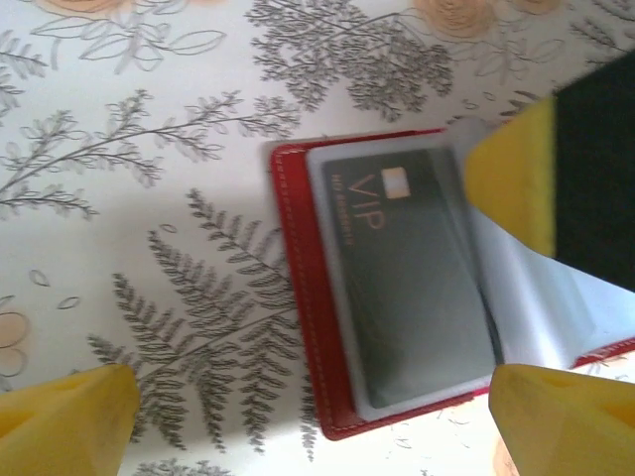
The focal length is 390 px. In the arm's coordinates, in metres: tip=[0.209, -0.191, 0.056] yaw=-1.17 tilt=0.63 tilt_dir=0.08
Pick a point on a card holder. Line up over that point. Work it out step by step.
Card holder: pixel (303, 317)
Going straight down, the gripper lands at: (301, 355)
Offset right in the image ≈ 0.000 m
Offset up in the image ≈ 0.013 m
Image right, in the arm's axes = (cos(yaw), sin(yaw)) = (cos(-1.17), sin(-1.17)) = (0.390, -0.921)
Image up, in the arm's axes = (-sin(yaw), cos(yaw)) = (0.921, 0.390)
Move = offset right · image right + offset up · image up = 0.000 · (0.390, -0.921) + 0.013 · (0.921, 0.390) = (0.012, 0.005) m
New position = tip + move = (0.209, -0.191) + (0.012, 0.005) = (0.221, -0.186) m
Length of the move = √(0.012² + 0.005²) = 0.013 m
Lined up before moving (within 0.02 m)? 0.013 < 0.02, so yes
